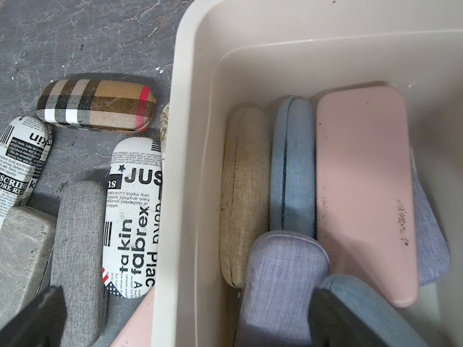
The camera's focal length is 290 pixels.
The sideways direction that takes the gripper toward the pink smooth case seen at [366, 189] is right.
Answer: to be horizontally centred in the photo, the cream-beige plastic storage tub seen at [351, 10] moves left.
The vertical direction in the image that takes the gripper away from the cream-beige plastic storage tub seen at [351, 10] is down.
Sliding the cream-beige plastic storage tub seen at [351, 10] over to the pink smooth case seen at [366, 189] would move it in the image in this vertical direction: down.
